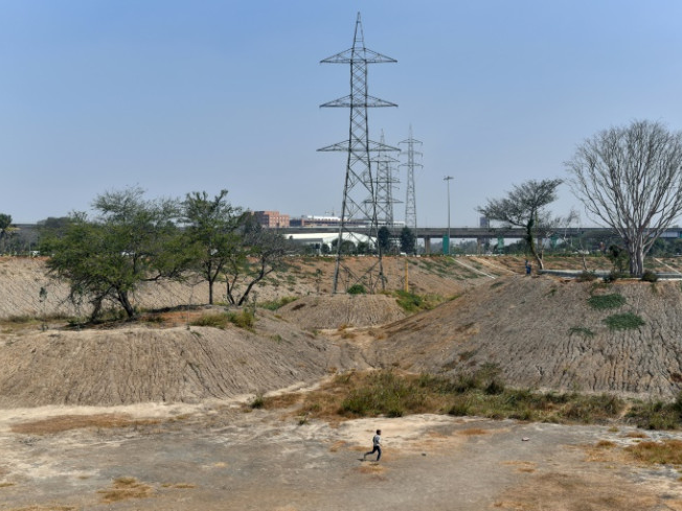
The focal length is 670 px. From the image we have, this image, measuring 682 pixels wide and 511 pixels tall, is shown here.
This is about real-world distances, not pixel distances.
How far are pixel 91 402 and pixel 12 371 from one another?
214 inches

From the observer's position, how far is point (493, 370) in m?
42.7

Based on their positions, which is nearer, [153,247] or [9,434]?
[9,434]

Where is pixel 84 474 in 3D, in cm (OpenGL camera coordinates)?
(-944, -808, -2481)

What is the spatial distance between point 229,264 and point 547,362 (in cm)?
3005

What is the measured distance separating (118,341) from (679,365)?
107 feet

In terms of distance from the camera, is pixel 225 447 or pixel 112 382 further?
pixel 112 382

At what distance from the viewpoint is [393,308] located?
69.7m

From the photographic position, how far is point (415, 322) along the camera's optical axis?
2289 inches

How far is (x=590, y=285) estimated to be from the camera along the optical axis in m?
48.5

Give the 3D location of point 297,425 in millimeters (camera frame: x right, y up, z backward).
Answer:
(-2087, -8211, -32340)

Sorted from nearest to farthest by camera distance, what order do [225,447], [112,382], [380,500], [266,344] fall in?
[380,500], [225,447], [112,382], [266,344]

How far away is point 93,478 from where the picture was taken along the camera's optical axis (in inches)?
964

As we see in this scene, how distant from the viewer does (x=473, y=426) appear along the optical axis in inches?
1269

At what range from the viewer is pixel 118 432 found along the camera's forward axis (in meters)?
30.9

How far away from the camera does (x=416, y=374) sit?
148 ft

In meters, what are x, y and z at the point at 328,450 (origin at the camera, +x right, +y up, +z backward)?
(-0.50, -8.21, -28.18)

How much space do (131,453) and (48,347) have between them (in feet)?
44.0

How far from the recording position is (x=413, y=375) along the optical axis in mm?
44473

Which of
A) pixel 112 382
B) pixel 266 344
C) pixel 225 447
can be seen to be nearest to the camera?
pixel 225 447

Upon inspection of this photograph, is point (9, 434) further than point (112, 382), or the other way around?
point (112, 382)

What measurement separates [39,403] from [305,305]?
1503 inches

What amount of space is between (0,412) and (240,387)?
40.4ft
